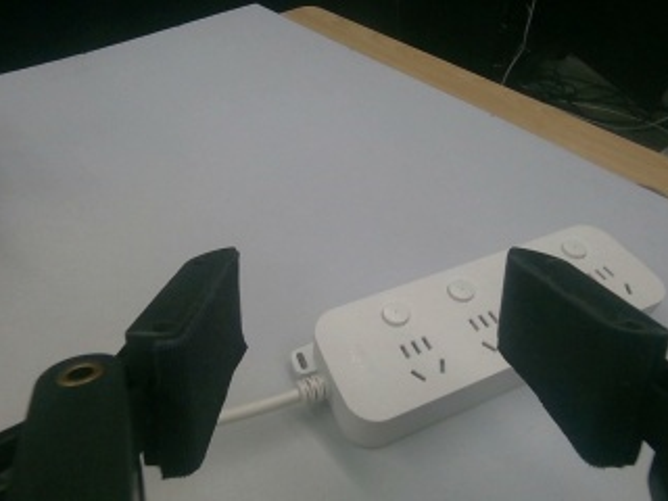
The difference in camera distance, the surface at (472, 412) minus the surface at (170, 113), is -19.8 centimeters.
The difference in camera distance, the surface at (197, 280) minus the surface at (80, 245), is -23.0 centimeters.
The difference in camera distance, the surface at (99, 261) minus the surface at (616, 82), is -146.1 centimeters.
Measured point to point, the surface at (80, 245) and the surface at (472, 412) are 27.9 centimeters apart.
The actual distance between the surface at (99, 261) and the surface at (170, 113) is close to 19.5 centimeters.
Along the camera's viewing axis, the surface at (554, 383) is 8.6 centimeters out.
